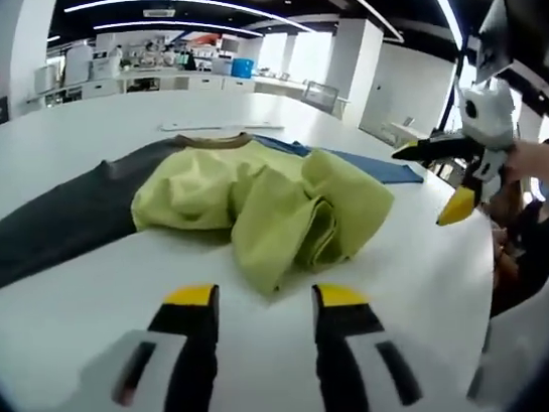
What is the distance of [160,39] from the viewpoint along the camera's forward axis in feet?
13.050

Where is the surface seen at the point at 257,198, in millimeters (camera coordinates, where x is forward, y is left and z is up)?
(169, 14, 6)

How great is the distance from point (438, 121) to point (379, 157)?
14.430 feet

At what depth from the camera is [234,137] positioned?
36.0 centimetres

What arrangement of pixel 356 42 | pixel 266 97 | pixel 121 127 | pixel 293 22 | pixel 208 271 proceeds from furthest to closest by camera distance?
pixel 293 22, pixel 356 42, pixel 266 97, pixel 121 127, pixel 208 271

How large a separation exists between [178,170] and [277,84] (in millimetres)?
2991

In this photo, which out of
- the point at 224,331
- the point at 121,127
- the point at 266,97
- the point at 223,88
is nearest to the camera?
the point at 224,331

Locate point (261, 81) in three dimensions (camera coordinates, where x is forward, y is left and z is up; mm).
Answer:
(2499, 160, 1678)

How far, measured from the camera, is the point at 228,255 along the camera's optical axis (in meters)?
0.170

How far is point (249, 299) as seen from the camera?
5.61 inches

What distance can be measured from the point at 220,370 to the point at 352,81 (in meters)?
4.439

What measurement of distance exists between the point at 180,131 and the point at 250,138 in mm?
141

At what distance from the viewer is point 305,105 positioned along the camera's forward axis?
0.949 meters

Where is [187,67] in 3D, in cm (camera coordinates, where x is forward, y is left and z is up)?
(455.6, 234.0, 377.9)

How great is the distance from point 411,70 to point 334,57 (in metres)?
1.793

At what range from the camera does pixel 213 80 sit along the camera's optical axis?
77.46 inches

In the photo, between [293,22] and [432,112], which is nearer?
[432,112]

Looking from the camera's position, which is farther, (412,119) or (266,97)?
(412,119)

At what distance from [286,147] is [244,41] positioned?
24.430ft

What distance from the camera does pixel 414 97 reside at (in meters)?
3.381

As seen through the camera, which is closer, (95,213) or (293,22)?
(95,213)

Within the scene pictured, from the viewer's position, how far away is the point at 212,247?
17.3 cm

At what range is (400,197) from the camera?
34.5cm
